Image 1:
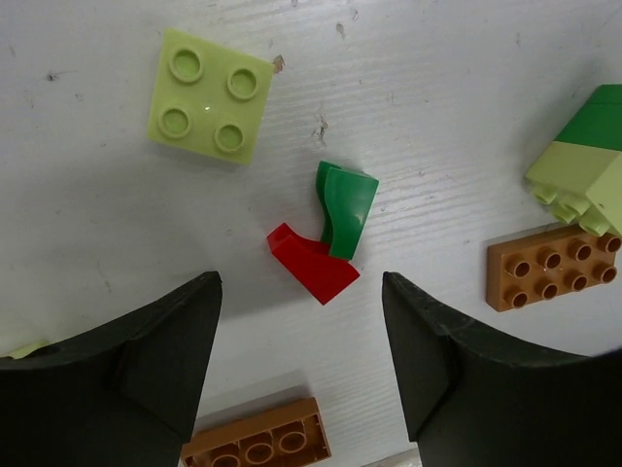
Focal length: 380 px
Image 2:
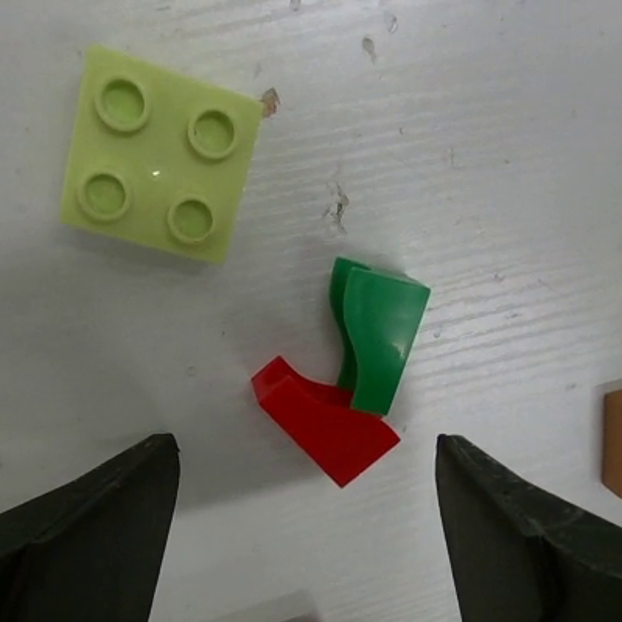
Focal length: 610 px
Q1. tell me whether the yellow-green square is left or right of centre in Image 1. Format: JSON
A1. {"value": "left"}

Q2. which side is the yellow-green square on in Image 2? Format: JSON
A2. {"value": "left"}

